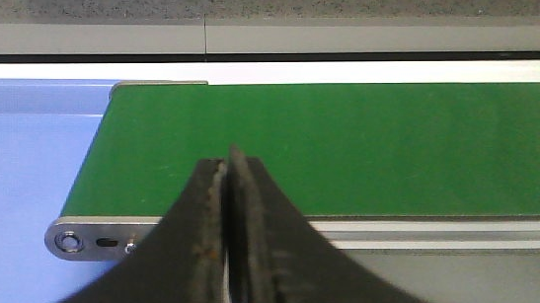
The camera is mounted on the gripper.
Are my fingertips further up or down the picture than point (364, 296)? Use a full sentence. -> The fingertips are further up in the picture.
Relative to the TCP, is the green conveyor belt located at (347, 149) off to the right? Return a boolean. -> true
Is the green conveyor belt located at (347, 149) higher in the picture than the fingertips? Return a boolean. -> True.
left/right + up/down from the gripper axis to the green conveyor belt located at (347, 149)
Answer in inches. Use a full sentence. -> To line the gripper up with the green conveyor belt located at (347, 149) in its own frame, it should move 3.2in to the right and 3.0in down.
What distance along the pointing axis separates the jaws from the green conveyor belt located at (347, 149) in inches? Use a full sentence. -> Projected onto the approach axis, the distance from the fingertips to the green conveyor belt located at (347, 149) comes to 6.9in.
